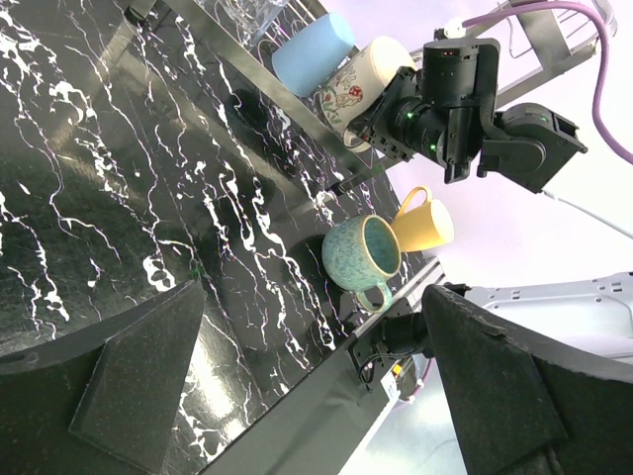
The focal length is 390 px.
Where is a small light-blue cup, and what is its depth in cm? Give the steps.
Position in the image: (309, 58)
Opposite edges: (283, 83), (345, 20)
Span in pixels = √((345 − 283)² + (83 − 20)²) = 88 px
Real span ≈ 11.3 cm
Distance = focal length × real span / span in pixels = 390 × 11.3 / 88 = 50.1 cm
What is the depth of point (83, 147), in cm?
36.8
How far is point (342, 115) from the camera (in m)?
0.548
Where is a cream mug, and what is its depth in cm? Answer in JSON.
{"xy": [359, 83], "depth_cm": 51.8}
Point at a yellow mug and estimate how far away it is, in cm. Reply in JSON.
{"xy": [422, 228], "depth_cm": 68.2}
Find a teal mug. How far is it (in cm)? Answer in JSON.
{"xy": [361, 249], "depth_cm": 51.6}
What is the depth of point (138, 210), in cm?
39.0
